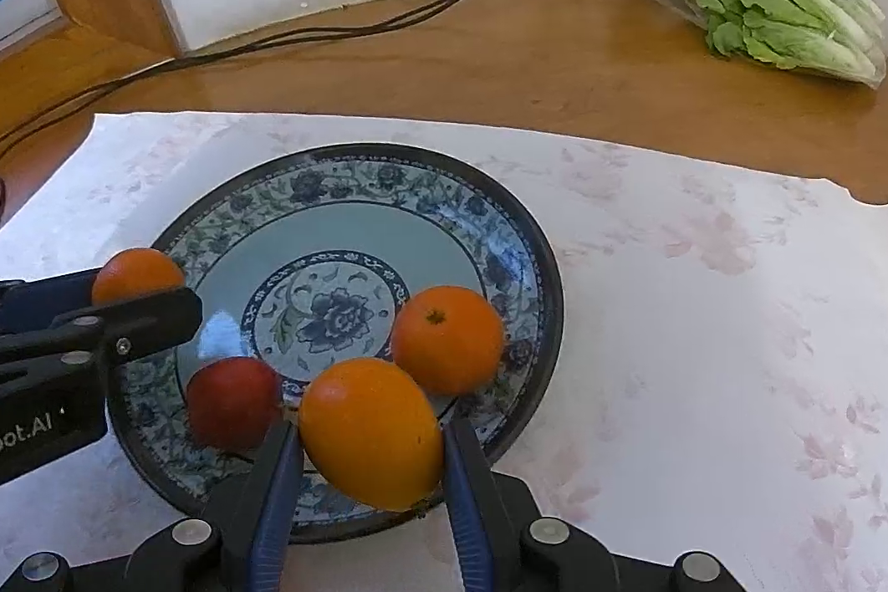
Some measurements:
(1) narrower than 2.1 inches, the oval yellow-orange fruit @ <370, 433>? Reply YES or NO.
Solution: YES
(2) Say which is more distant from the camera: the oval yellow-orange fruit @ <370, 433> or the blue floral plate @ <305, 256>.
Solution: the blue floral plate
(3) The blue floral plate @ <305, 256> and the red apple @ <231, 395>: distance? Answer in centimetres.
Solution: approx. 8.4 centimetres
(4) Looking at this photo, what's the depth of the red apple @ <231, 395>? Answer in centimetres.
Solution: approx. 15.1 centimetres
